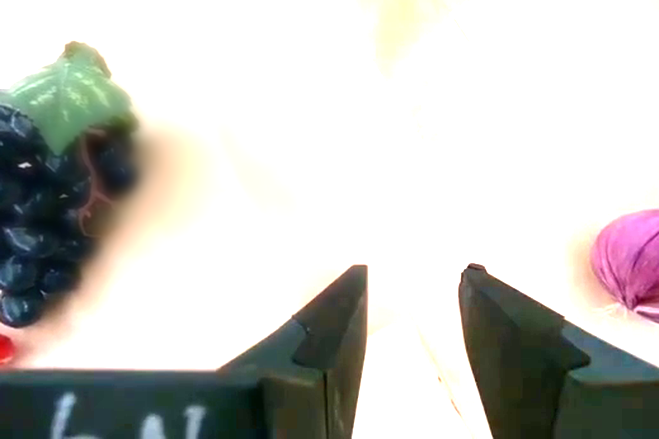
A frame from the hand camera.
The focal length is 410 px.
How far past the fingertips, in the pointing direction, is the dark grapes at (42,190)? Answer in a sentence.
Along the gripper's pointing direction, the dark grapes at (42,190) lies ahead of the fingertips by 0.083 m.
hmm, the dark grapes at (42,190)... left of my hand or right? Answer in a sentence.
With the gripper as reference, the dark grapes at (42,190) sits to the left.
